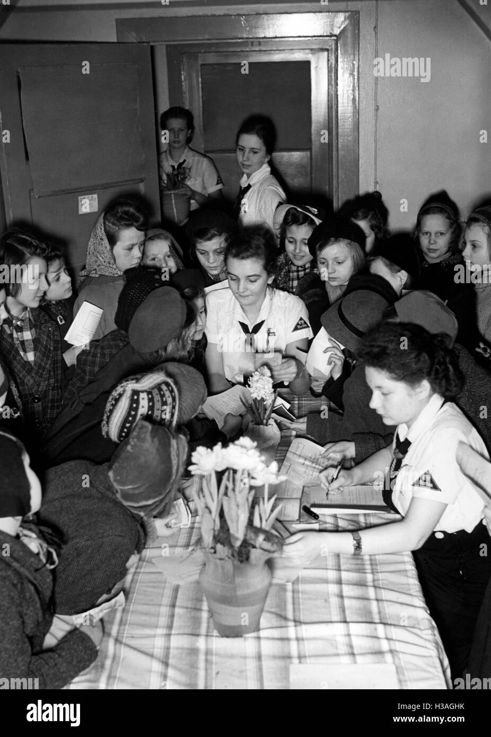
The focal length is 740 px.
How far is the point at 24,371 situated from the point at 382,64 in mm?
3554

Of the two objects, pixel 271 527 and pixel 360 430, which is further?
pixel 360 430

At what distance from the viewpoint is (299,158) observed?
21.5 feet

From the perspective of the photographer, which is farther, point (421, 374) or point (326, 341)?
point (326, 341)

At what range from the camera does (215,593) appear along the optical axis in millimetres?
1712

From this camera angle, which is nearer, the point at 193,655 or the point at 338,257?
the point at 193,655

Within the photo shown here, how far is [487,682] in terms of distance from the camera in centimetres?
199

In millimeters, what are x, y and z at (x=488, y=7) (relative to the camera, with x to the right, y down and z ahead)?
(1618, -2401, 4910)

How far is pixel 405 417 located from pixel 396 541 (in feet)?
1.16

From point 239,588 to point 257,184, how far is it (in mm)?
3743

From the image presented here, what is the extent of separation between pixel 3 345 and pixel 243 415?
46.0 inches

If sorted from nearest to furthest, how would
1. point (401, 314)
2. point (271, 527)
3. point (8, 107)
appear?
point (271, 527) → point (401, 314) → point (8, 107)

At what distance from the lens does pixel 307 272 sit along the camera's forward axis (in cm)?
422

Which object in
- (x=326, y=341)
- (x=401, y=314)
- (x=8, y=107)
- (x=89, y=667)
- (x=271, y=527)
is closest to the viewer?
(x=89, y=667)

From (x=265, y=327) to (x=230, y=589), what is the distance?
195 centimetres

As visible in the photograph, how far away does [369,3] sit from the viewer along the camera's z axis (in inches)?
202

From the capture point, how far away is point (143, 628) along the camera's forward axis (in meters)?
1.79

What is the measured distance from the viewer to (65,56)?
182 inches

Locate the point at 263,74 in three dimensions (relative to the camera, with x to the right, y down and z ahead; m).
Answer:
(0.16, -2.61, 6.55)

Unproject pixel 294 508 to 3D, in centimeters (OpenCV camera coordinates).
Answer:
(15, 43, 225)

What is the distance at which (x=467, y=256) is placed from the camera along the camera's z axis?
3.69 metres

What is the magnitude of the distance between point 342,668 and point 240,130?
410 cm

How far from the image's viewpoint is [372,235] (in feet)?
13.9
